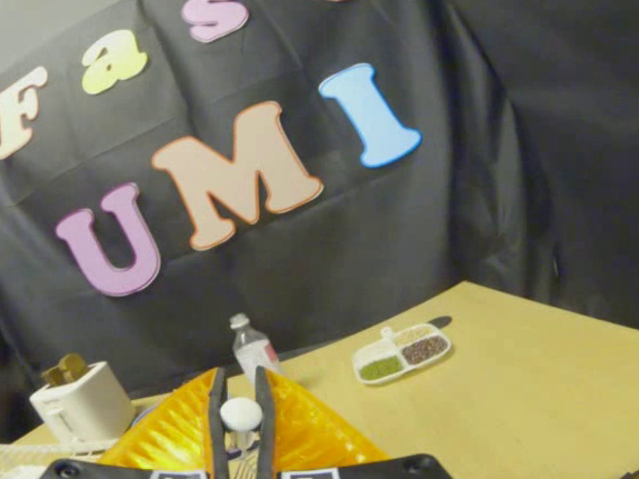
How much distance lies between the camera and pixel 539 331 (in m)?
0.47

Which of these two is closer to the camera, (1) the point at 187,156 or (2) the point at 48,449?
(2) the point at 48,449

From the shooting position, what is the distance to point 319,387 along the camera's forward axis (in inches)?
22.55

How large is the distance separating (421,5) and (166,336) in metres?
1.25

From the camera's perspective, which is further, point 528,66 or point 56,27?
point 56,27

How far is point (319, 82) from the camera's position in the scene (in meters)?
0.84

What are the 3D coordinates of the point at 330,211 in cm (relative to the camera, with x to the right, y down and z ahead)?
(2.7, -7.4, 85.4)

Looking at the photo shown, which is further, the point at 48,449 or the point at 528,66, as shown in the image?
the point at 528,66

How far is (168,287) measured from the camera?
86.3 cm

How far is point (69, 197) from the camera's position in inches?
32.57

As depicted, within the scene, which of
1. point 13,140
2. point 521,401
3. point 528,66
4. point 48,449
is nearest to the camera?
point 521,401

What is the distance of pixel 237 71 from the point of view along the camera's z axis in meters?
0.83

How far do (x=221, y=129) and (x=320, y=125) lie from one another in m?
0.24

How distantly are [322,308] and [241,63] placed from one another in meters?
0.74

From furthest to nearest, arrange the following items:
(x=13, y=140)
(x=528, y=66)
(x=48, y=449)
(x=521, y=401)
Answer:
(x=13, y=140), (x=528, y=66), (x=48, y=449), (x=521, y=401)

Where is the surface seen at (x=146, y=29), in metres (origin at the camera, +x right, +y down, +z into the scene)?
(-0.479, -0.722, 0.816)

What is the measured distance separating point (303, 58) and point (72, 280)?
95.0cm

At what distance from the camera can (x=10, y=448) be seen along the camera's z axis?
0.45m

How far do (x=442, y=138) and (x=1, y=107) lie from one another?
1.35 m

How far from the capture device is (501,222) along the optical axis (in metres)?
0.81

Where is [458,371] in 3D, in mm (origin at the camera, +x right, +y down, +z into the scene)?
(207, 214, 466)

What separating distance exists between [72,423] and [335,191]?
0.78 meters

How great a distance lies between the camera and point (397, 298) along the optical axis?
84.9 centimetres
